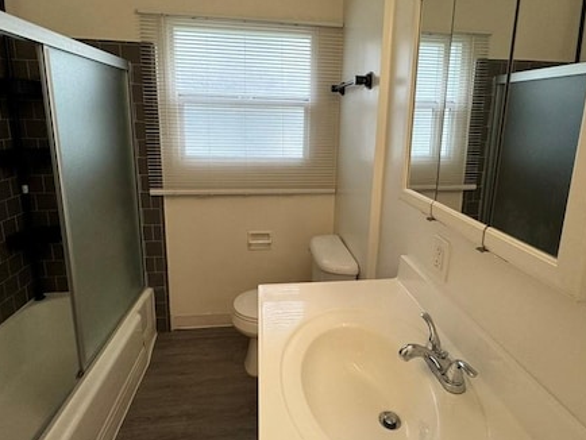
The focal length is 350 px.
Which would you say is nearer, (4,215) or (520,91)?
(520,91)

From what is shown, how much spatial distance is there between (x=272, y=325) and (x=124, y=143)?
152 cm

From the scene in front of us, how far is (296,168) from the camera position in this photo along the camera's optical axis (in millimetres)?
2270

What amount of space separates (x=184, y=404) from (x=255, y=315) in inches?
22.0

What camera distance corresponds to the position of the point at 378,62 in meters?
1.44

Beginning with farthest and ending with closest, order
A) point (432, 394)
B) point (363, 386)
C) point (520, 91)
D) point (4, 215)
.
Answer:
point (4, 215)
point (363, 386)
point (432, 394)
point (520, 91)

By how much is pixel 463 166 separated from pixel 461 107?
0.17m

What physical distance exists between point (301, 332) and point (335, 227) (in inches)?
53.5

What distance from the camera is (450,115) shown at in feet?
3.20

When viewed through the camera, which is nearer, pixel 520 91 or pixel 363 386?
pixel 520 91

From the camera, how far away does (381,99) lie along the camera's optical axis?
1421 millimetres

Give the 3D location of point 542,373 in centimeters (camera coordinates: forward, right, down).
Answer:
(71, 51, 31)

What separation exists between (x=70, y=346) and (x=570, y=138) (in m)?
2.11

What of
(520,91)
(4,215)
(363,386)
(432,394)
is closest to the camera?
(520,91)

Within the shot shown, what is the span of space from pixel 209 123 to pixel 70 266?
1065 millimetres

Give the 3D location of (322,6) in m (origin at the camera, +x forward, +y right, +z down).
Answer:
(2.00, 0.18, -1.30)

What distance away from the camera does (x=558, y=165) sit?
1.99 feet

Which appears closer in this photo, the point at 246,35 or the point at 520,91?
the point at 520,91

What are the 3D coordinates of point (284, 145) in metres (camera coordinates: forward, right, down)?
(2.22, -0.05, -0.49)

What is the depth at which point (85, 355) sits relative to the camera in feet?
5.40

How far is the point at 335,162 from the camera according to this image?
2270 millimetres

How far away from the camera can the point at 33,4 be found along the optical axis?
187 cm

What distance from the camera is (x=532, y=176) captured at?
68 cm
